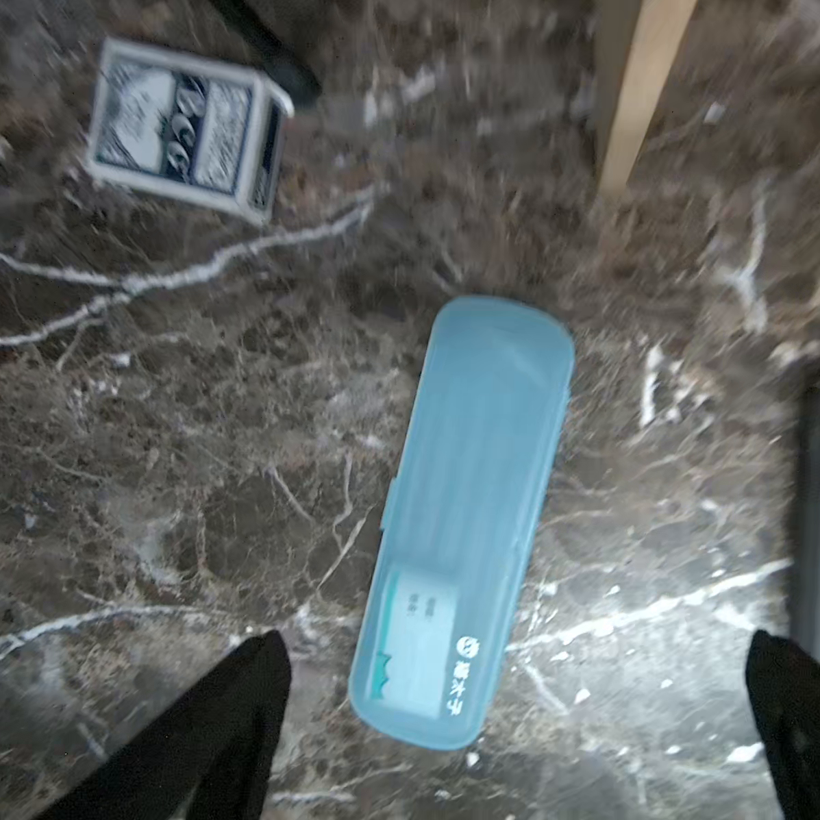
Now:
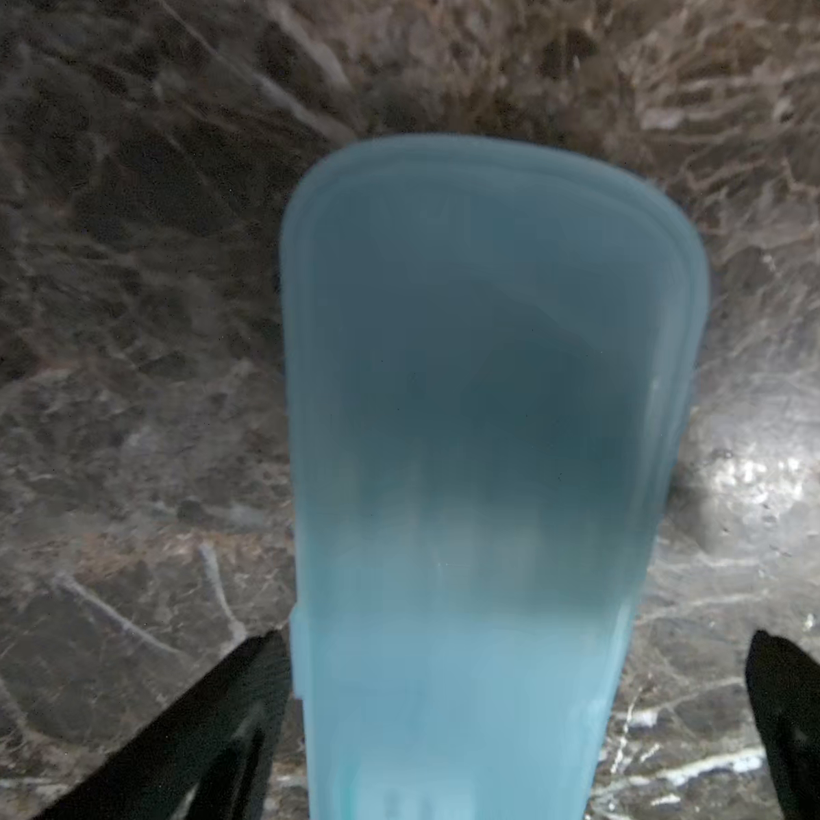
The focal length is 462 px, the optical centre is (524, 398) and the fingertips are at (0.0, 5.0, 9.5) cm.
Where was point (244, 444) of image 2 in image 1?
[384, 406]
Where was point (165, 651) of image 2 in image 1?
[304, 517]
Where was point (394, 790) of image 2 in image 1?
[416, 591]
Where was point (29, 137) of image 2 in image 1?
[343, 280]
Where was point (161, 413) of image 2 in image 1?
[352, 387]
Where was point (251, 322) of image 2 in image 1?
[403, 354]
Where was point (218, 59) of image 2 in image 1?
[421, 265]
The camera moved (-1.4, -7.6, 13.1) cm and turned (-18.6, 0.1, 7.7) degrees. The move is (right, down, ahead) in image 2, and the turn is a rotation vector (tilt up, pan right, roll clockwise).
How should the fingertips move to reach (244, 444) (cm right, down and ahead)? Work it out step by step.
Match in image 1: (384, 406)
Lens distortion: small
With the camera's turn undone = (384, 406) rotated by (18.6, -0.1, -7.7) degrees = (369, 272)
Shift in y = 272 - 444 = -172 px
Pixels from centre = 272 - 398 = -126 px
Depth = (focal length × move down - pixels from centre × move ahead) / shift = (462 × (-7.6) - (-126) × 13.1) / (-172) = (-3511.2 - (-1650.6)) / (-172) = -1860.6 / (-172) = 10.8 cm
Right of the camera = (x - centre x) × depth / focal length = (244 - 524) × 10.8 / 462 = -6.5 cm
Down from the camera = (y - centre y) × depth / focal length = (444 - 398) × 10.8 / 462 = 1.1 cm
From the fingertips = (right, down, depth) - fingertips = (-6.5, 1.1, 10.8) - (0.0, 5.0, 9.5) = (-6.5, -3.9, 1.3) cm
Between the fingers? no
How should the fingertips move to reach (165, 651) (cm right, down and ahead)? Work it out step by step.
Match in image 1: (304, 517)
Lens distortion: small
With the camera's turn undone = (304, 517) rotated by (18.6, -0.1, -7.7) degrees = (319, 392)
Shift in y = 392 - 651 = -259 px
Pixels from centre = 392 - 398 = -6 px
Depth = (focal length × move down - pixels from centre × move ahead) / shift = (462 × (-7.6) - (-6) × 13.1) / (-259) = (-3511.2 - (-78.6)) / (-259) = -3432.6 / (-259) = 13.3 cm
Right of the camera ≈ -10.4 cm
Down from the camera ≈ 6.9 cm
From the fingertips = (right, down, depth) - fingertips = (-10.4, 6.9, 13.3) - (0.0, 5.0, 9.5) = (-10.4, 1.9, 3.8) cm
Between the fingers? no
